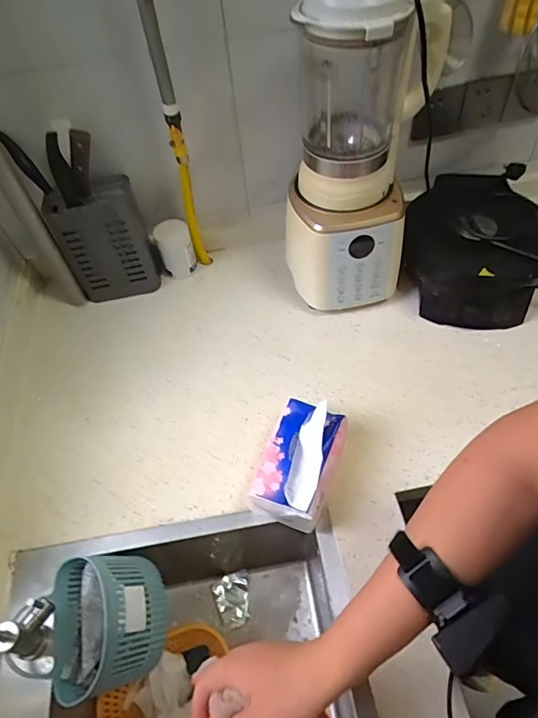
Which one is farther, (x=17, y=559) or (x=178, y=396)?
(x=178, y=396)

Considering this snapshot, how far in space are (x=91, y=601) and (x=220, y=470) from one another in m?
0.239

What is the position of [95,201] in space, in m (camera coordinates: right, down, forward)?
(-0.296, -0.269, 0.765)

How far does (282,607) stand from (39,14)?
954 mm

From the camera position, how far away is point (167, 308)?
0.870 m

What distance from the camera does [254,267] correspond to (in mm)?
916

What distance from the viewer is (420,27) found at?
1.716ft

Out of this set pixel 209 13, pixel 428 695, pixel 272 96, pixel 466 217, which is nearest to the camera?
pixel 428 695

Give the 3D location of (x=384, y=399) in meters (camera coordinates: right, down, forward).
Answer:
(0.191, 0.067, 0.745)

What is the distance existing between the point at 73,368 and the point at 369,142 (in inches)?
25.20

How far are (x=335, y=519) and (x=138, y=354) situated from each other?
0.455 metres

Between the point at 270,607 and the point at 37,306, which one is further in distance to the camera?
the point at 37,306

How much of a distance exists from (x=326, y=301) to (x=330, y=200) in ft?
0.604

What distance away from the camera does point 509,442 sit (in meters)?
0.363

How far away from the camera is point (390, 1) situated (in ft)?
1.697

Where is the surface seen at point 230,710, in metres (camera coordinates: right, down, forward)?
(-0.034, 0.314, 0.402)

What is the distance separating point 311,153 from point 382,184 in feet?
0.411

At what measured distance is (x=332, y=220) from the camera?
72.1cm

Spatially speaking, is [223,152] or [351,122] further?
[223,152]

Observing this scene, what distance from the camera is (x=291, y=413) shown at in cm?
66.9

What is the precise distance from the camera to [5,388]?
2.522ft

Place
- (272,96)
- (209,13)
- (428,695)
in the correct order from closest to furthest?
(428,695)
(209,13)
(272,96)

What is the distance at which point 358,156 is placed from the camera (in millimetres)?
650
